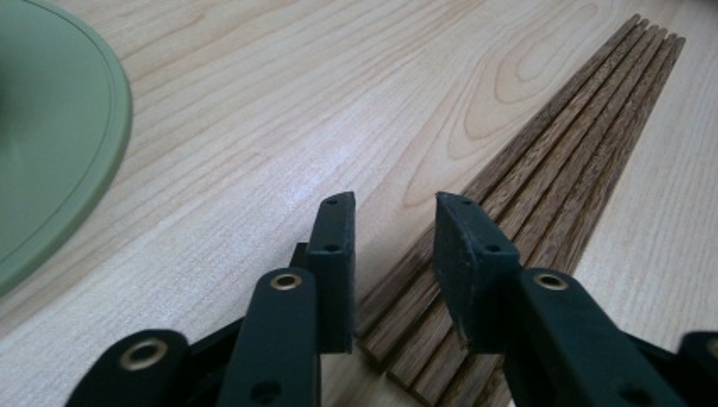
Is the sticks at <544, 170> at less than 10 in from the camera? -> Yes
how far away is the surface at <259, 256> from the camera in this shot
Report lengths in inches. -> 4 in
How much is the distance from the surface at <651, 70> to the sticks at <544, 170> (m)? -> 0.11 m
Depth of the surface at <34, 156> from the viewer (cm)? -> 11 cm
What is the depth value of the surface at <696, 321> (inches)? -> 5 in
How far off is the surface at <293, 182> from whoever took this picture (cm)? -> 13 cm
